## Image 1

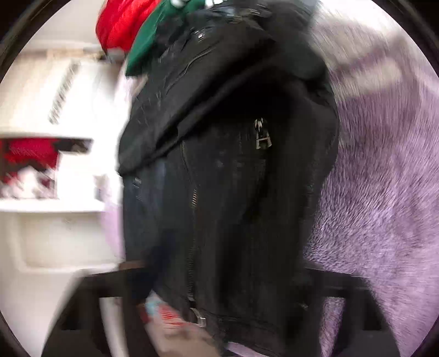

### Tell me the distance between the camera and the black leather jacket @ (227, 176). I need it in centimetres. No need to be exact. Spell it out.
twelve centimetres

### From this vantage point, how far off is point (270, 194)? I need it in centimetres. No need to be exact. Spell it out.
ten centimetres

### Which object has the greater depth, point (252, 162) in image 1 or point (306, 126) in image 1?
point (252, 162) in image 1

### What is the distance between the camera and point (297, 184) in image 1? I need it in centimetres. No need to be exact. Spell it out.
nine centimetres

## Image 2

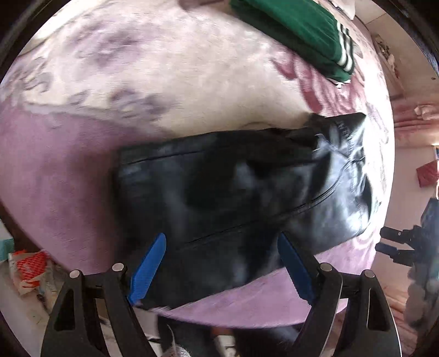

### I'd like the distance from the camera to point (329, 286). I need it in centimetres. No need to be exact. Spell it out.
six centimetres

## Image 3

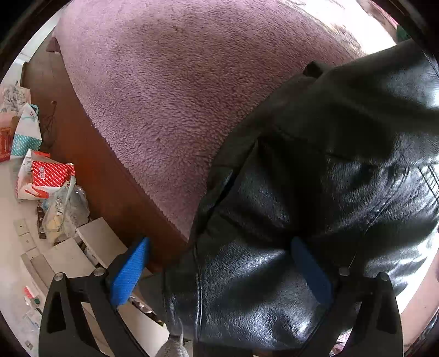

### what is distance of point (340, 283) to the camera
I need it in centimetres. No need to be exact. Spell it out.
five centimetres

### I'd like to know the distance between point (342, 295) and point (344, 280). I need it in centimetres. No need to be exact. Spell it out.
one centimetre

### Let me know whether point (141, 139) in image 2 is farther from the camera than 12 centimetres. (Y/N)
Y

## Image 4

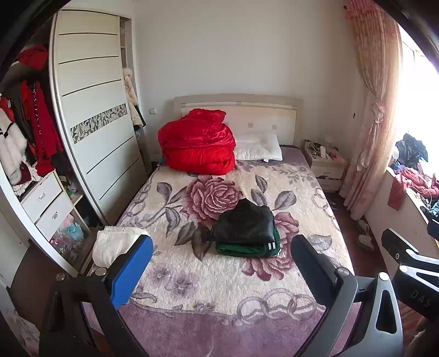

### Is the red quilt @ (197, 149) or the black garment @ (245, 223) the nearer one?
the black garment

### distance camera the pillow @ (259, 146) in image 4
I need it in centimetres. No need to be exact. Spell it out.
one hundred fifty-one centimetres

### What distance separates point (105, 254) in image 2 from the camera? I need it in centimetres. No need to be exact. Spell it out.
eighteen centimetres

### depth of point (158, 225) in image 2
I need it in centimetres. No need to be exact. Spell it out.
sixteen centimetres

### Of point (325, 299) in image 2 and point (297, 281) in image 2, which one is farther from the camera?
point (297, 281) in image 2

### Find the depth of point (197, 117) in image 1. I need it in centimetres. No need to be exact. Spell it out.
fourteen centimetres

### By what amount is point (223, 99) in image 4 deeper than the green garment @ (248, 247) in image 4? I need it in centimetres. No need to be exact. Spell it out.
eighty-four centimetres

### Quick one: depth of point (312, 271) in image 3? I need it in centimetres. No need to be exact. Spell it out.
eight centimetres

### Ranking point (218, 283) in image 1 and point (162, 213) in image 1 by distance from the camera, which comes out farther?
point (162, 213) in image 1

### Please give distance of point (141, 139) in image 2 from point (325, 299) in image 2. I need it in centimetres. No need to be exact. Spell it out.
twenty-four centimetres

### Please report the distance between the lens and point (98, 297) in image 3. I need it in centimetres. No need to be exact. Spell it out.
four centimetres

